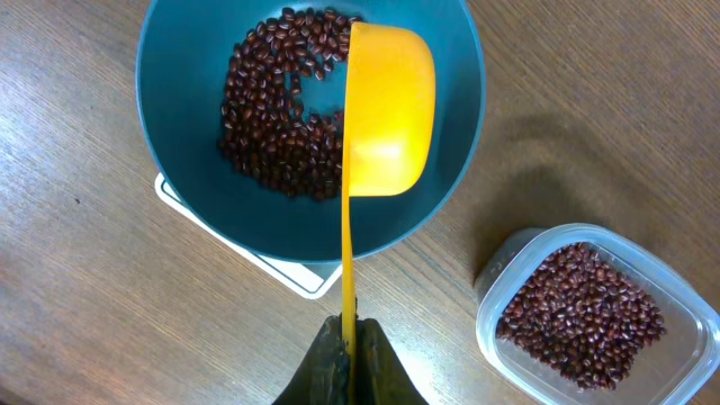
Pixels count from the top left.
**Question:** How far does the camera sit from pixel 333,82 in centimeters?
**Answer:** 23.6 cm

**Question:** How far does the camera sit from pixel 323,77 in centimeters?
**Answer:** 23.4 cm

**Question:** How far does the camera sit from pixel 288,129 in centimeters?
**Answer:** 23.9 cm

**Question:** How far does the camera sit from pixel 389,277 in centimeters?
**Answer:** 30.5 cm

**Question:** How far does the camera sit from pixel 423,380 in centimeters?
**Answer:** 32.6 cm

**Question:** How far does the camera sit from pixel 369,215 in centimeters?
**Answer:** 23.3 cm

